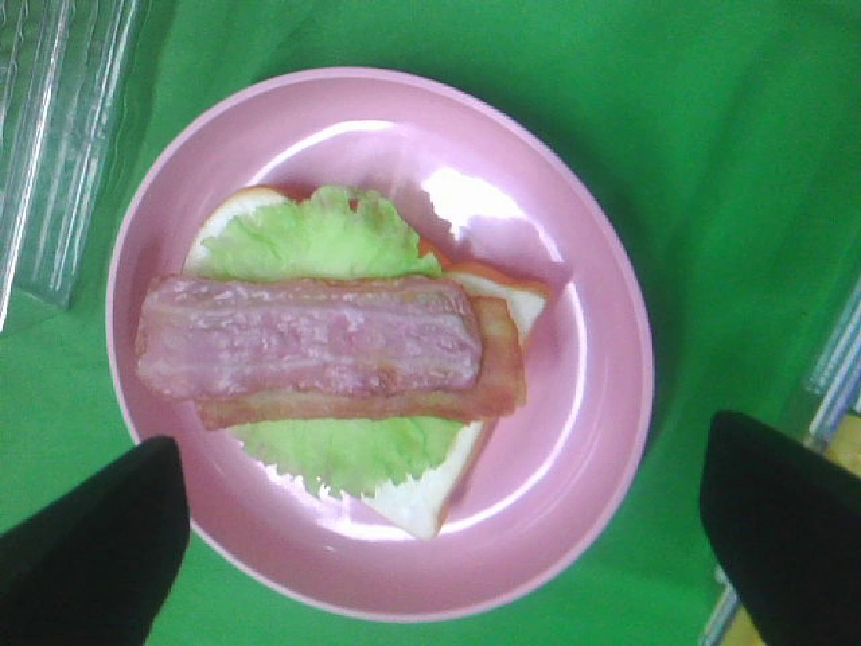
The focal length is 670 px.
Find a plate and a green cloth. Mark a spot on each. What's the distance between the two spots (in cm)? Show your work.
Plate: pixel (482, 189), depth: about 24.3 cm
Green cloth: pixel (704, 115), depth: about 22.6 cm
Difference across the image: about 7.6 cm
Depth difference = 24.3 - 22.6 = 1.7 cm
Straight-line distance = sqrt(difference across the image^2 + depth difference^2) = sqrt(7.6^2 + 1.7^2) = 7.8 cm
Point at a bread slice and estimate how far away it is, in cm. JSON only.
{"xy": [413, 505], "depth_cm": 25.4}
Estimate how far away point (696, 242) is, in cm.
23.4
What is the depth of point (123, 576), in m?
0.10
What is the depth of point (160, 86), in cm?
27.6
